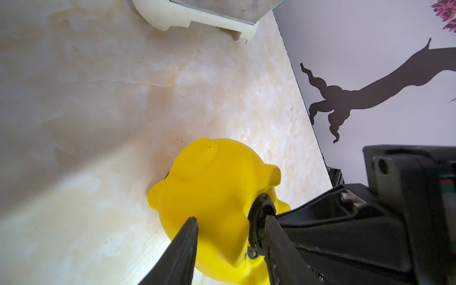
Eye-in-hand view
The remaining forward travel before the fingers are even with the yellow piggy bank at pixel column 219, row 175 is 25 mm.
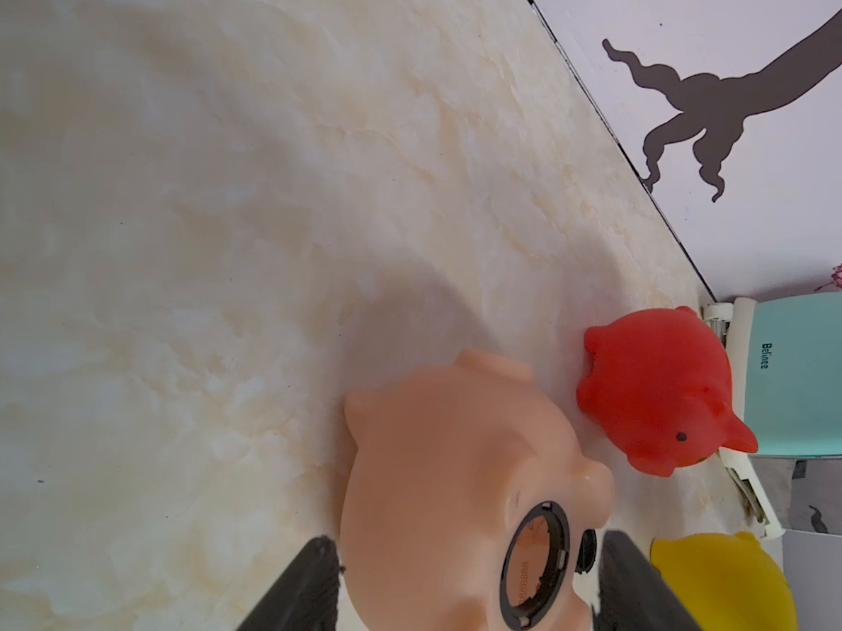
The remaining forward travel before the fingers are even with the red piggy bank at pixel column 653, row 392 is 206 mm.
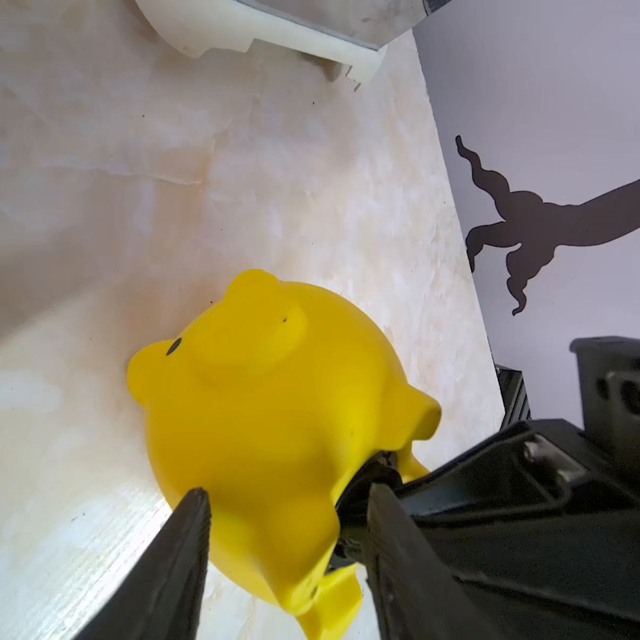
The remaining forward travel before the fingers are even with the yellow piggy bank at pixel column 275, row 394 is 22 mm.
